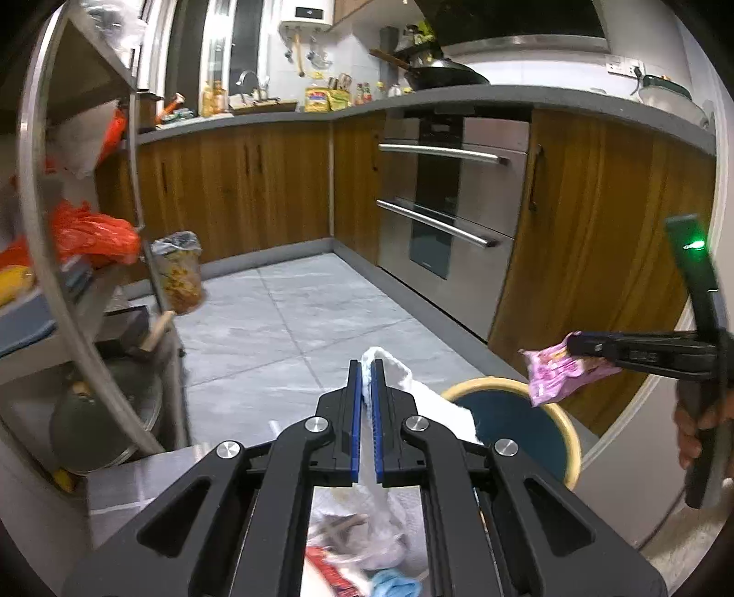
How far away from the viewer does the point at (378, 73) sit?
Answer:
about 56.5 inches
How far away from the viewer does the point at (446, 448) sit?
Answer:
about 2.5 inches
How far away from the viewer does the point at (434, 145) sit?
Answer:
about 28.6 inches
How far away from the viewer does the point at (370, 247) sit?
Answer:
about 48.0 inches
